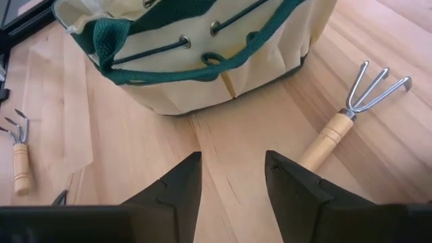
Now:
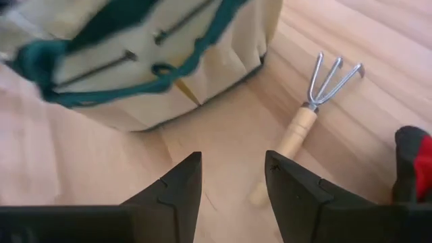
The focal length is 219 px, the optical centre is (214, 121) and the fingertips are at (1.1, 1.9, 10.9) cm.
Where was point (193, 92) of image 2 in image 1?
[233, 84]
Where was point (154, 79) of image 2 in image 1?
[202, 67]
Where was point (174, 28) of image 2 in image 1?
[231, 21]
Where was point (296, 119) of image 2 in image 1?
[331, 124]
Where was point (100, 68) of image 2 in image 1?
[156, 51]
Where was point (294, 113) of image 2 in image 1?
[329, 117]
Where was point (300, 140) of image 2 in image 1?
[332, 145]
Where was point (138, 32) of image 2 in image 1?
[197, 20]
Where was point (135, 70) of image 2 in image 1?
[186, 57]
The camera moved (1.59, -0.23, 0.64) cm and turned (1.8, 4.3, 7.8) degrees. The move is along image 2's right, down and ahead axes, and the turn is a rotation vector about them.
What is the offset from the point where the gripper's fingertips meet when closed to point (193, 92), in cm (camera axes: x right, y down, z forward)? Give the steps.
Match in image 1: (233, 84)
Lens distortion: small
Corrected for the turn = (233, 84) rotated by (-1.8, -4.3, -7.8) degrees = (212, 90)
Shift in x = 212 - 193 = 19 px
Pixels from centre = 212 - 214 = -2 px
Depth = (focal length × move right - pixels from centre × move ahead) / shift = (219 × 1.59 - (-2) × 0.64) / 19 = (348.21 - (-1.28)) / 19 = 349.49 / 19 = 18.4 cm
Right of the camera = (x - centre x) × depth / focal length = (193 - 214) × 18.4 / 219 = -1.8 cm
Down from the camera = (y - centre y) × depth / focal length = (92 - 121) × 18.4 / 219 = -2.4 cm
From the fingertips = (right, down, depth) - fingertips = (-1.8, -2.4, 18.4) - (1.1, 1.9, 10.9) = (-2.9, -4.3, 7.5) cm
Between the fingers? no
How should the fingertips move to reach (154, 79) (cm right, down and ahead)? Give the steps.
Match in image 1: (202, 67)
Lens distortion: small
Corrected for the turn = (202, 67) rotated by (-1.8, -4.3, -7.8) degrees = (179, 77)
Shift in x = 179 - 154 = 25 px
Pixels from centre = 179 - 214 = -35 px
Depth = (focal length × move right - pixels from centre × move ahead) / shift = (219 × 1.59 - (-35) × 0.64) / 25 = (348.21 - (-22.4)) / 25 = 370.61 / 25 = 14.8 cm
Right of the camera = (x - centre x) × depth / focal length = (154 - 214) × 14.8 / 219 = -4.1 cm
Down from the camera = (y - centre y) × depth / focal length = (79 - 121) × 14.8 / 219 = -2.8 cm
From the fingertips = (right, down, depth) - fingertips = (-4.1, -2.8, 14.8) - (1.1, 1.9, 10.9) = (-5.2, -4.7, 3.9) cm
Between the fingers? no
